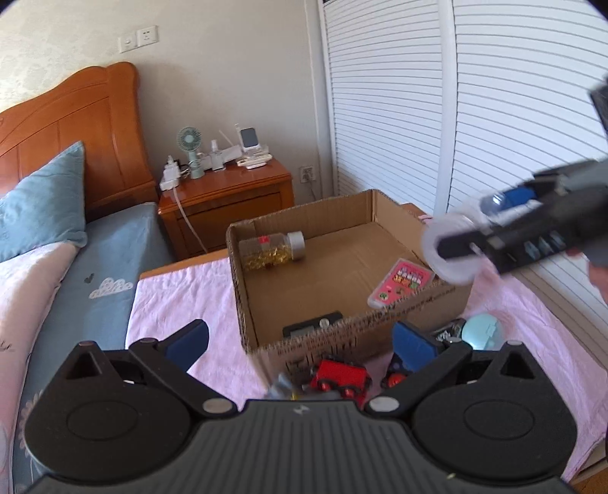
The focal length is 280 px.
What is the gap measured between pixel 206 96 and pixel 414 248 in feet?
3.62

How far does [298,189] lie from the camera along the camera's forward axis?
145.6cm

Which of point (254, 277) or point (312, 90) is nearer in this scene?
point (254, 277)

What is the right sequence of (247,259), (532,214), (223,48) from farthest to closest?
(223,48) → (247,259) → (532,214)

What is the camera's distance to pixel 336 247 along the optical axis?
0.44 metres

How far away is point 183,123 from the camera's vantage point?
106.1 centimetres

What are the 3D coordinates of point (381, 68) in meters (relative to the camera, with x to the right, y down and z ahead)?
(0.271, -0.623, 0.766)

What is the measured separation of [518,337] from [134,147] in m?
1.20

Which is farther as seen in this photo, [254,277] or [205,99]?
[205,99]

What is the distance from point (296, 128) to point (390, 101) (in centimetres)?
58.2

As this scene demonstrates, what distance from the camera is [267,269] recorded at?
0.42 metres

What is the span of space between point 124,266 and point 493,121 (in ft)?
3.12

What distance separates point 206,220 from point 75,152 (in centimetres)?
62.9

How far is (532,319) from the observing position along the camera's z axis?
0.27m

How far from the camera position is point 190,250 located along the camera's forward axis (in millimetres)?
981

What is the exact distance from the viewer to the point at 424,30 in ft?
1.69

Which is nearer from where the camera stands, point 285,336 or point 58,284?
point 285,336

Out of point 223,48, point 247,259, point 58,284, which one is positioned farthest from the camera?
point 223,48

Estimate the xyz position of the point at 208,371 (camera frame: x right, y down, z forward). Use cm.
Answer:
(-10.5, 13.3, 29.3)

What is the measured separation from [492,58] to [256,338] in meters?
0.67

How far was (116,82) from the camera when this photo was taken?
77.5 cm

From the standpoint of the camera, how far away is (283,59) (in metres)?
1.06

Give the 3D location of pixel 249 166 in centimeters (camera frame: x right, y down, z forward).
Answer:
(-19.6, -34.3, 105.0)
